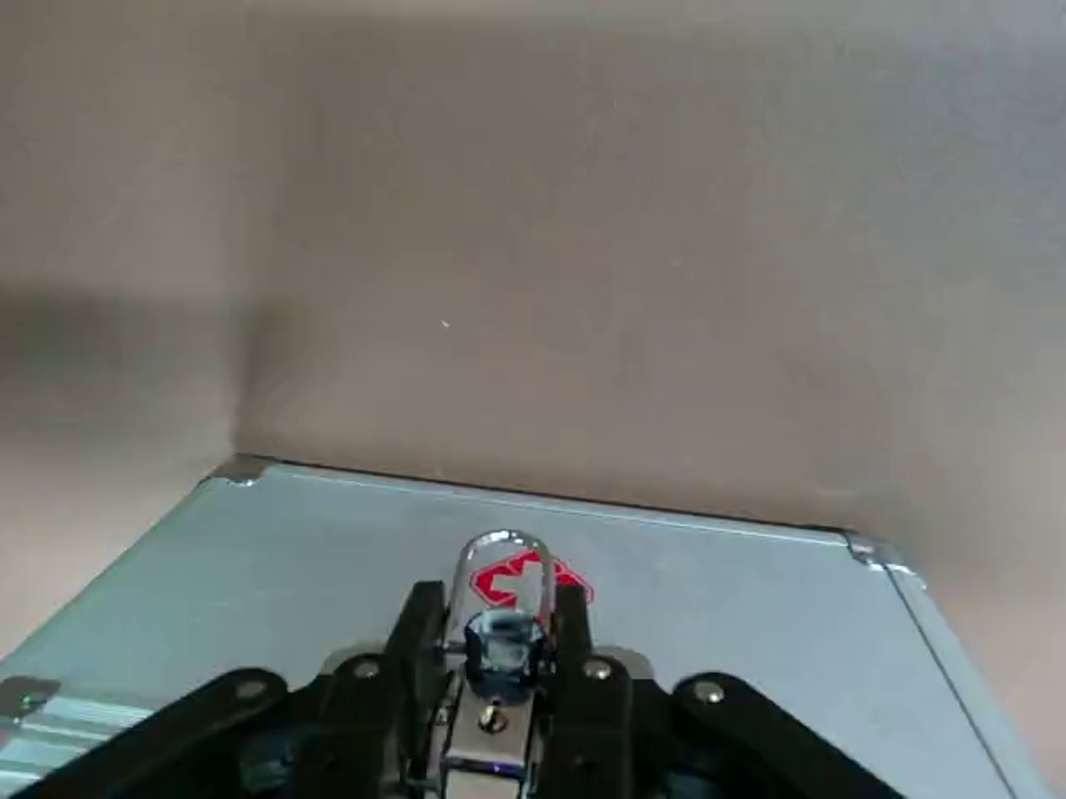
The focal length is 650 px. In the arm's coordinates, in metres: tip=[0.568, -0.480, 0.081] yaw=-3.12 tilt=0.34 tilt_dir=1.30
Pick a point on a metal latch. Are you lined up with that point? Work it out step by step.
Metal latch: pixel (503, 641)
Going straight down, the gripper lands at: (501, 618)
Offset right in the picture ≈ 0.004 m
Offset up in the picture ≈ 0.013 m (measured in the arm's xy plane; from this camera angle, the point appears below the landing spot)
Picture right, in the arm's axes = (cos(yaw), sin(yaw)) = (cos(-3.12), sin(-3.12)) = (-1.000, -0.022)
Picture up, in the arm's axes = (-sin(yaw), cos(yaw)) = (0.022, -1.000)
Move = offset right × picture right + offset up × picture up = 0.004 × (-1.000, -0.022) + 0.013 × (0.022, -1.000) = (-0.004, -0.013) m
Target = tip + move = (0.568, -0.480) + (-0.004, -0.013) = (0.564, -0.493) m
Distance to move = √((-0.004)² + (-0.013)²) = 0.014 m
Lined up (within 0.02 m)? 0.014 < 0.02, so yes
